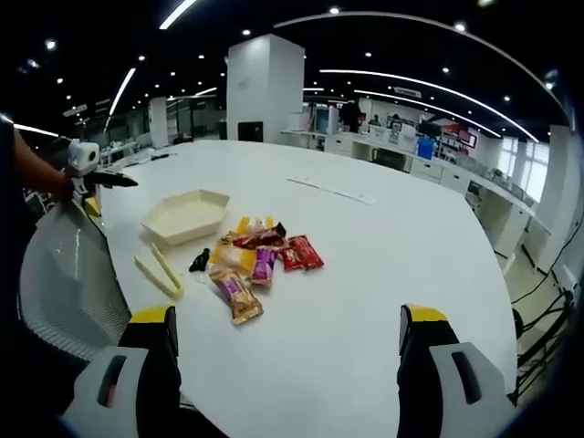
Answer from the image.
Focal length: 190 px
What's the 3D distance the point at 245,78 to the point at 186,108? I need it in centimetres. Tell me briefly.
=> As the crow flies, the point at 245,78 to the point at 186,108 is 374.2 centimeters.
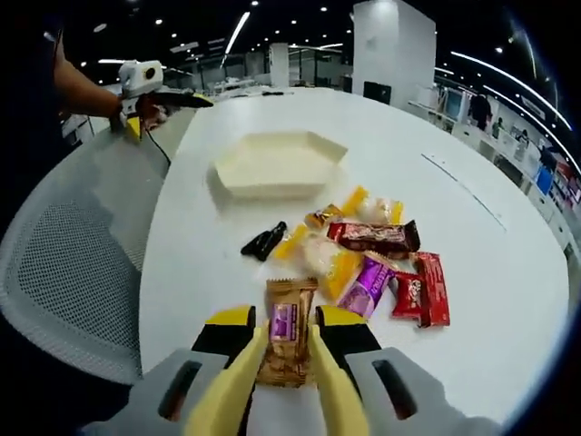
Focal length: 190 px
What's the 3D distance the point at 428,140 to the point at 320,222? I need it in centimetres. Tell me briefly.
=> As the crow flies, the point at 428,140 to the point at 320,222 is 60.3 centimeters.
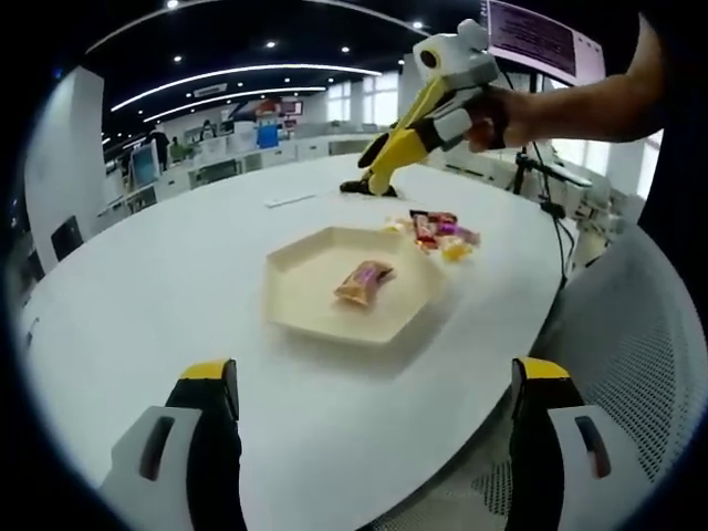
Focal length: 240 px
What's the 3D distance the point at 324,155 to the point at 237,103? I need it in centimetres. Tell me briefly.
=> As the crow flies, the point at 324,155 to the point at 237,103 is 519.9 centimeters.
